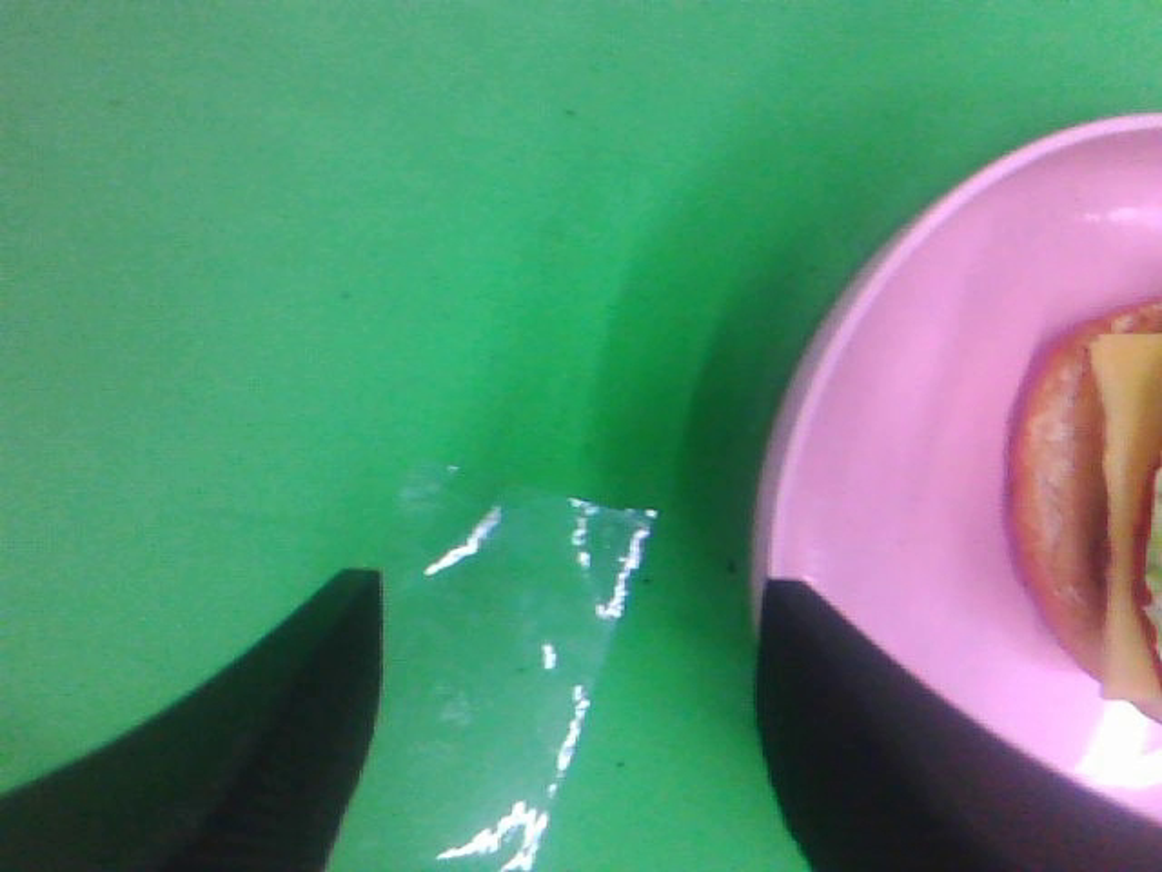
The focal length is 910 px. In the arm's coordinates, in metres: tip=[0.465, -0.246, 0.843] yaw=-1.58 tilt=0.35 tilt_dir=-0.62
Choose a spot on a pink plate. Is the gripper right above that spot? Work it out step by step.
Pink plate: at (888, 491)
Going straight down, the gripper lands at: (489, 505)
Offset right in the image ~ 0.091 m
Offset up in the image ~ 0.004 m
Image right, in the arm's axes = (cos(yaw), sin(yaw)) = (cos(-1.58), sin(-1.58)) = (-0.009, -1.000)
Image up, in the arm's axes = (-sin(yaw), cos(yaw)) = (1.000, -0.009)
Move = offset right * image right + offset up * image up = 0.091 * (-0.009, -1.000) + 0.004 * (1.000, -0.009) = (0.003, -0.091) m
New position = tip + move = (0.465, -0.246) + (0.003, -0.091) = (0.468, -0.337) m
Length of the move = sqrt(0.003**2 + (-0.091)**2) = 0.091 m
Lined up (within 0.02 m)? 0.091 >= 0.02, so no
